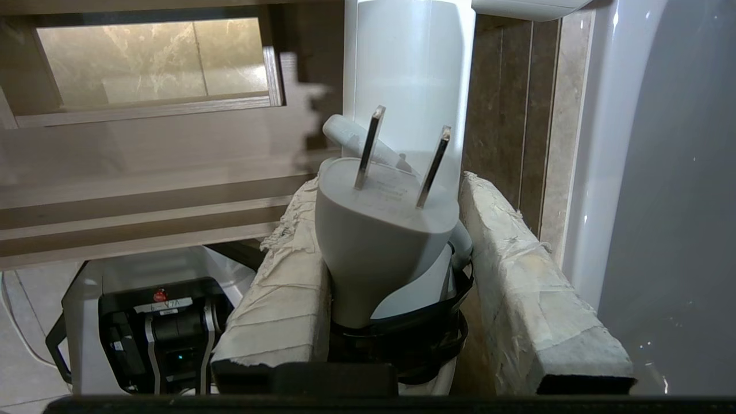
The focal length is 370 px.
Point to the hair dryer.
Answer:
(408, 75)

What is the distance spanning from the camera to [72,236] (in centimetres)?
52.5
